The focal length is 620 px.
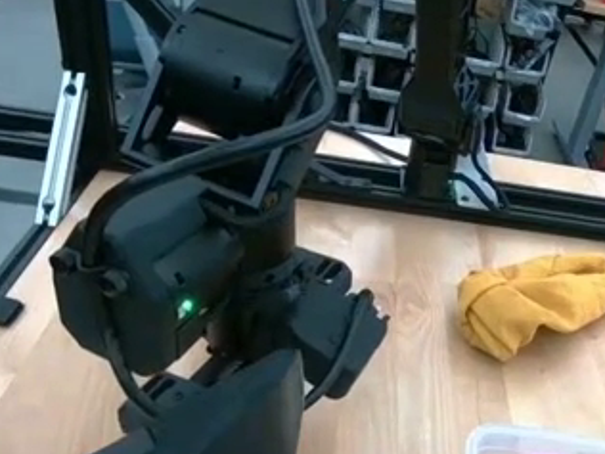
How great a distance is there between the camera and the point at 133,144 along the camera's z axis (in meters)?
0.314

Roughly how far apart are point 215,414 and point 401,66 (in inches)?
86.23

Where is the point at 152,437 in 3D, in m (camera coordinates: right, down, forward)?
(-0.017, 0.024, 0.074)

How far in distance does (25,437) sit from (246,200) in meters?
0.264

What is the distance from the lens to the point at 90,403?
0.465 metres

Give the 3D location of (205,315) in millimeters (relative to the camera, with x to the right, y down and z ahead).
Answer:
(-44, 42, 304)

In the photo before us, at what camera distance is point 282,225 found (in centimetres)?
33.7

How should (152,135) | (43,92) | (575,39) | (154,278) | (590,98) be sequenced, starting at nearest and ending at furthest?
1. (154,278)
2. (152,135)
3. (590,98)
4. (43,92)
5. (575,39)

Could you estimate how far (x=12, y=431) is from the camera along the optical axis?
0.444 metres

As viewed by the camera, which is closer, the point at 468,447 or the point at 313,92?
the point at 313,92

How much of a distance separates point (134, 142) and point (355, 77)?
197.2 cm

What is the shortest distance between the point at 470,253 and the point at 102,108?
40.6cm

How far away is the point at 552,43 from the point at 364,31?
0.642 metres

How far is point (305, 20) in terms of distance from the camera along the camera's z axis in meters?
0.296

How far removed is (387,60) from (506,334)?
1.797 m

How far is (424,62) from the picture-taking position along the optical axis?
58.1 cm

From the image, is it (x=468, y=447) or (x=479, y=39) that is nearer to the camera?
(x=468, y=447)

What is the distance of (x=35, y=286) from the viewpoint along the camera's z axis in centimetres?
56.1

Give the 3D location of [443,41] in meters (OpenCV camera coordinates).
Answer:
(0.127, -0.166, 0.554)

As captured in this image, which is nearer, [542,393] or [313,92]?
[313,92]

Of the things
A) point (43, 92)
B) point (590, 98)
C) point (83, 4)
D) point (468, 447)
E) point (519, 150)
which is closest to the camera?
point (468, 447)

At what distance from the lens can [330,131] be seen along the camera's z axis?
836 mm

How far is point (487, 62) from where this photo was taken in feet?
6.906
